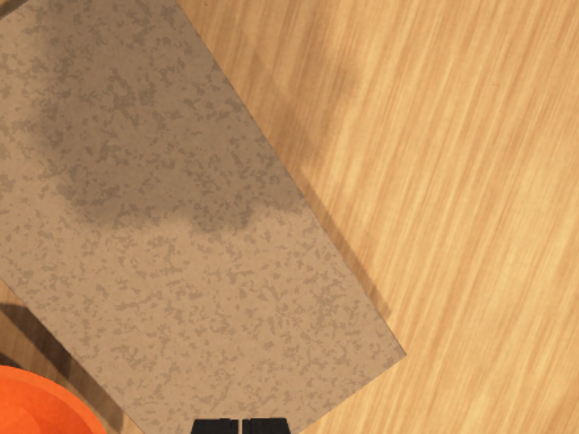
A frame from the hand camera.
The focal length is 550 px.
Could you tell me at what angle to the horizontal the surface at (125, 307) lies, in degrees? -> 0
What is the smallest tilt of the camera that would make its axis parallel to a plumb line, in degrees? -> 20
